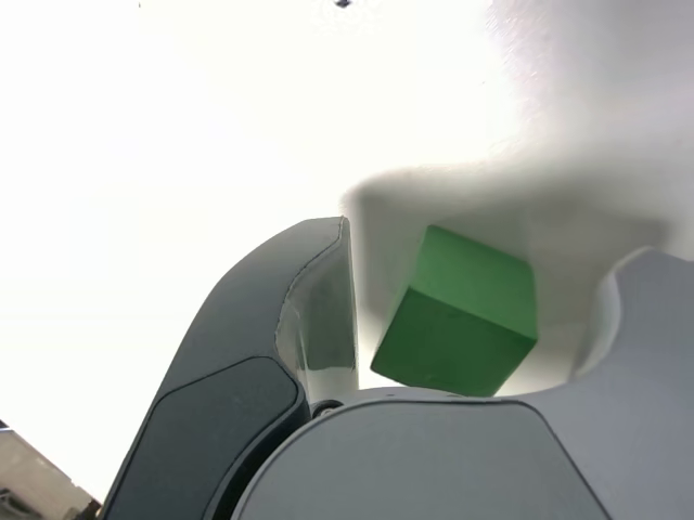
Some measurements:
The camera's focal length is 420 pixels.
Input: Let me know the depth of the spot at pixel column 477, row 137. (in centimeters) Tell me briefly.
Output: The spot at pixel column 477, row 137 sits about 13.2 cm away.
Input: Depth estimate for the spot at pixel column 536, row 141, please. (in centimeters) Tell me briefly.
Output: Approximately 12.8 cm.
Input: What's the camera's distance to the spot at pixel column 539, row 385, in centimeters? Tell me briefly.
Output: 17.9 cm from the camera.
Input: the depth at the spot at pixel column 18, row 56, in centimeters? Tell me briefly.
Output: About 16.8 cm.
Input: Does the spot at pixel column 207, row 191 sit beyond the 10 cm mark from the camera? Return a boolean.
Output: true
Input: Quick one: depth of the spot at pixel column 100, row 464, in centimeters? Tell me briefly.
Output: About 38.5 cm.
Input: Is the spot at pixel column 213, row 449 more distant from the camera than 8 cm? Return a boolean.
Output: false
